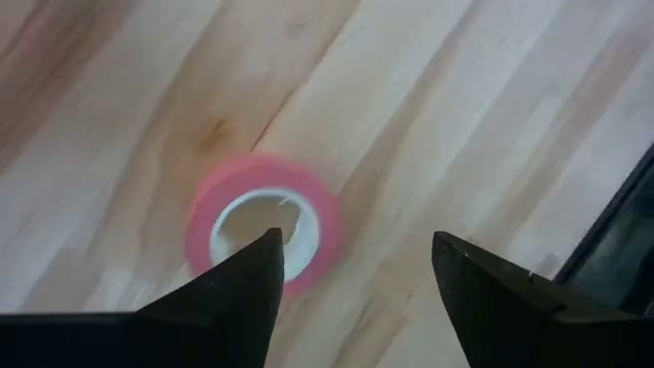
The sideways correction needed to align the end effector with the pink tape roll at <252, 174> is 1.6 in left.
